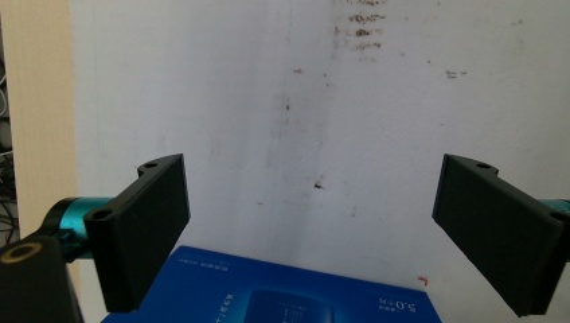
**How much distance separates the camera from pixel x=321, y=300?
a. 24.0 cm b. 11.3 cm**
a

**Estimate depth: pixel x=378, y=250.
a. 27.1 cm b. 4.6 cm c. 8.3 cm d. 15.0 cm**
a

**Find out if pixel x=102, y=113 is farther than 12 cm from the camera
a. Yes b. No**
a

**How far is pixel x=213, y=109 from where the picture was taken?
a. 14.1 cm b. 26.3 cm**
b

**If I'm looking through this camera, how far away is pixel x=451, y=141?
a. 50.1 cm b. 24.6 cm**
b

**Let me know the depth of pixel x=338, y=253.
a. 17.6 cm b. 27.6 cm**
b

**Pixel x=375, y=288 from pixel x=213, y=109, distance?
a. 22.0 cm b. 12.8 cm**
a

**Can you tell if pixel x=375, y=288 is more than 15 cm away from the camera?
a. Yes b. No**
a

